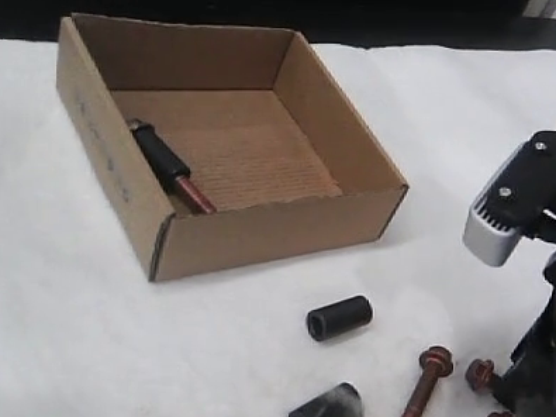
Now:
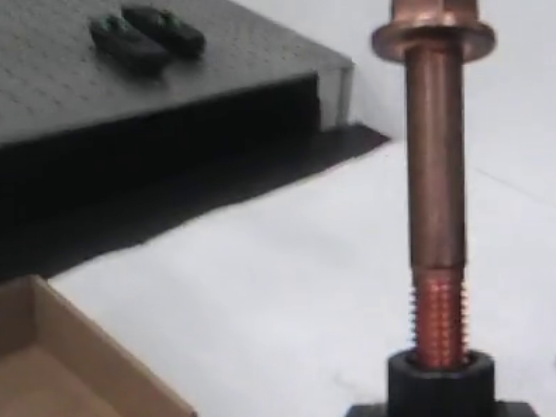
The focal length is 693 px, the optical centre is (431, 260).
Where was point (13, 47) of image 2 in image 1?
out of view
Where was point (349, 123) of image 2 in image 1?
[553, 18]
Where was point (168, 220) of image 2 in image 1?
[387, 37]
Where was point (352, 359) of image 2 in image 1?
hidden
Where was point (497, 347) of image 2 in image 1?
out of view
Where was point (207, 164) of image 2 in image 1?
[427, 4]
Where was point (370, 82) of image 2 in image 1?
out of view
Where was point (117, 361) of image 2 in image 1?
[349, 121]
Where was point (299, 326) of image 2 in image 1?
[478, 166]
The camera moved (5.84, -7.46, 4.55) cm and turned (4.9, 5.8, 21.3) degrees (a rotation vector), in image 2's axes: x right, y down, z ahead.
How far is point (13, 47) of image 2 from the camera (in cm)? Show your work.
Match in image 1: out of view, so can't triangulate
Estimated depth ≈ 65.2 cm
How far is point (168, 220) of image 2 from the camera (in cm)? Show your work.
Match in image 1: (387, 37)
Lens distortion: small
With the camera's turn undone = (387, 37) rotated by (-4.9, -5.8, -21.3) degrees = (252, 140)
Parallax in x = 252 - 168 = 84 px
Pixels from centre = 252 - 431 = -179 px
Depth = (focal length · move right - pixels from centre · move ahead) / parallax = (693 · 5.84 - (-179) · 4.55) / 84 = (4047.12 - (-814.45)) / 84 = 4861.57 / 84 = 57.9 cm
